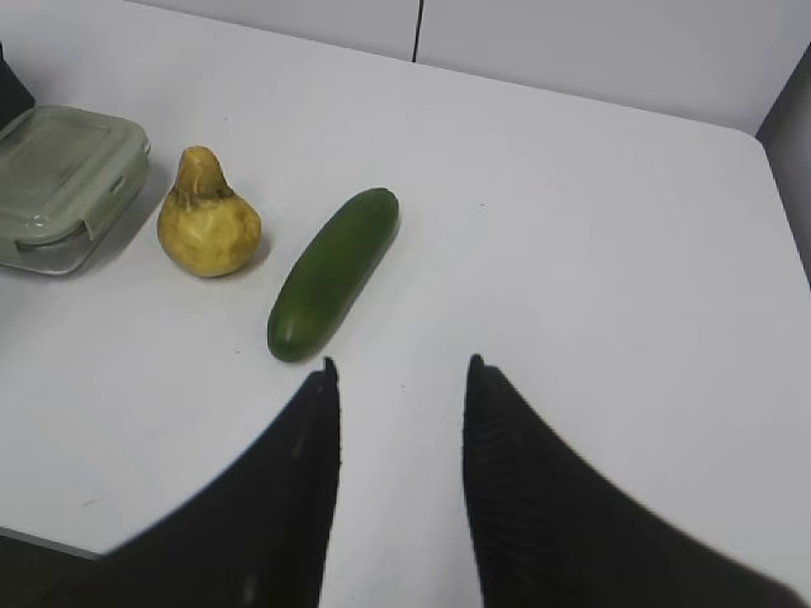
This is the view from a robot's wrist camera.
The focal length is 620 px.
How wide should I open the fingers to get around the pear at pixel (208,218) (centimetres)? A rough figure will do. Approx. 6 centimetres.
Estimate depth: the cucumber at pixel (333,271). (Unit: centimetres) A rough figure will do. Approx. 43 centimetres.
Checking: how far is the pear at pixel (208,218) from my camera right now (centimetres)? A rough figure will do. Approx. 42 centimetres.
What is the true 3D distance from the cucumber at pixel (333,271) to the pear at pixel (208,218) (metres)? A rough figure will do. Approx. 0.09 metres.
